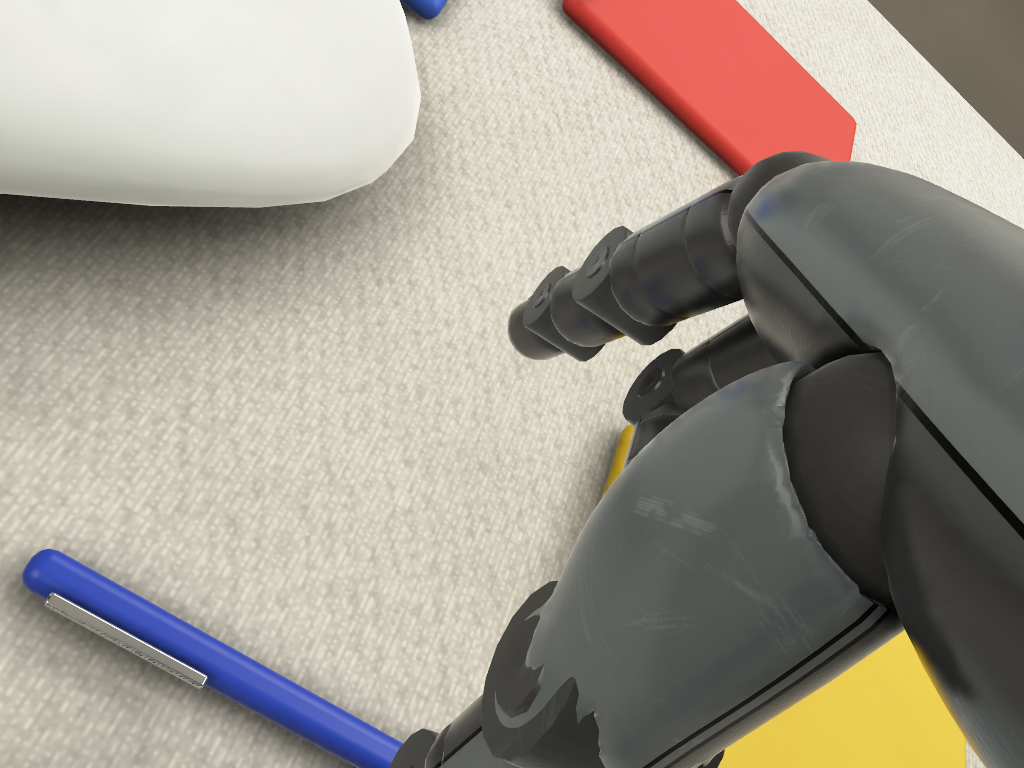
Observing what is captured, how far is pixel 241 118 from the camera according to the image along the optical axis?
0.279 m

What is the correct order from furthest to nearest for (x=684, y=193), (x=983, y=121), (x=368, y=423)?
(x=983, y=121) → (x=684, y=193) → (x=368, y=423)

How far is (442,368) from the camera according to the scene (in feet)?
1.243

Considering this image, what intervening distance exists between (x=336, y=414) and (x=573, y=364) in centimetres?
12.9

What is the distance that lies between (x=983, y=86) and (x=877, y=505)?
57.28 inches

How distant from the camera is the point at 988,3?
4.010ft

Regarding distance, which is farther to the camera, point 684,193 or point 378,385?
point 684,193

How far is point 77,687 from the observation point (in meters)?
0.255

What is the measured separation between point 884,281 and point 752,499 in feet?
0.086

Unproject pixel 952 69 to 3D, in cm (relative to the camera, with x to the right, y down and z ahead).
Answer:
(63.7, -45.4, 129.9)

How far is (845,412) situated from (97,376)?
0.886ft

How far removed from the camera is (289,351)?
34.0 cm

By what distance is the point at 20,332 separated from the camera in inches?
11.30

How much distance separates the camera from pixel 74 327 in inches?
11.71

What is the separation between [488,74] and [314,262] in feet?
0.588

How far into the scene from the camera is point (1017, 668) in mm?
61

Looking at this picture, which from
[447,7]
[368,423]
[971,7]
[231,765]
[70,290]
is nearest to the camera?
[231,765]

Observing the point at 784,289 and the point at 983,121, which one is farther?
the point at 983,121

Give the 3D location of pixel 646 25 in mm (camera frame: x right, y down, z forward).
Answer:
(86, -229, 574)

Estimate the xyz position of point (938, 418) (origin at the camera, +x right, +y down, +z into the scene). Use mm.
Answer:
(35, 3, 73)

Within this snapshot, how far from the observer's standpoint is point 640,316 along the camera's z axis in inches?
6.53

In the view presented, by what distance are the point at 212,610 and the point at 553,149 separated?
30.7cm

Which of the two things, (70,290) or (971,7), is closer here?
(70,290)
